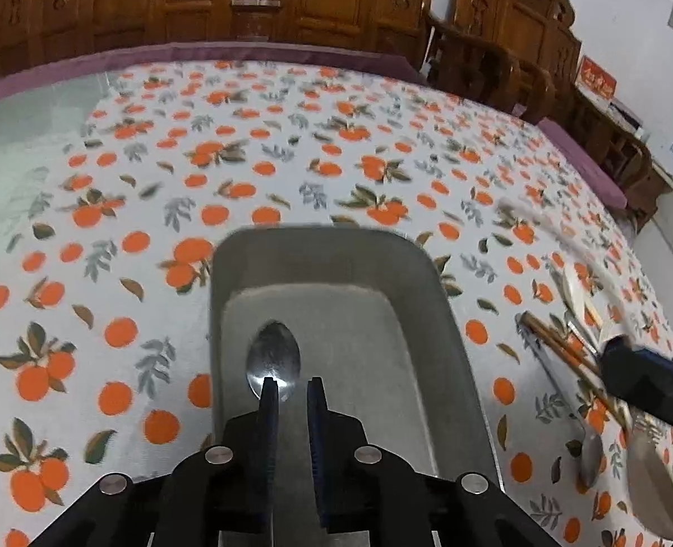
[INFO] the metal spoon located at (273, 359)–the grey rectangular tray located at (406, 269) distance: 9.7 centimeters.
[INFO] 3D distance between the point at (114, 382) and the point at (138, 142): 25.4 centimeters.
[INFO] the point at (286, 99) distance from the point at (511, 206): 31.3 centimeters.
[INFO] farther-by the point at (286, 99) vs the grey rectangular tray located at (406, 269): 20.0 centimeters.
[INFO] nearer to lens (the point at (101, 267) / the metal spoon located at (273, 359)): The metal spoon located at (273, 359).
